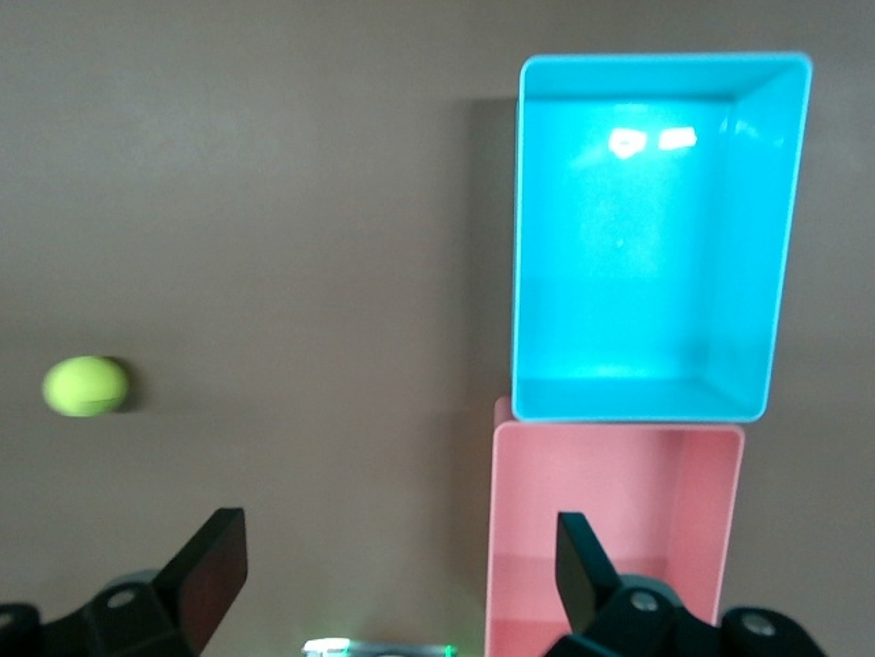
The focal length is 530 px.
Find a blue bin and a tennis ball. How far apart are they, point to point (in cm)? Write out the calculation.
Blue bin: pixel (654, 233), depth ≈ 55.5 cm
Tennis ball: pixel (86, 385), depth ≈ 56.2 cm
Offset in the image plane ≈ 62.5 cm
Depth offset = 56.2 − 55.5 = 0.7 cm
Straight-line distance = √(offset in the image plane² + depth offset²) = √(62.5² + 0.7²) = 62.5 cm
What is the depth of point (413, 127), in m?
0.54
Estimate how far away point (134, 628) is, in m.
0.10
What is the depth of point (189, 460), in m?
0.63
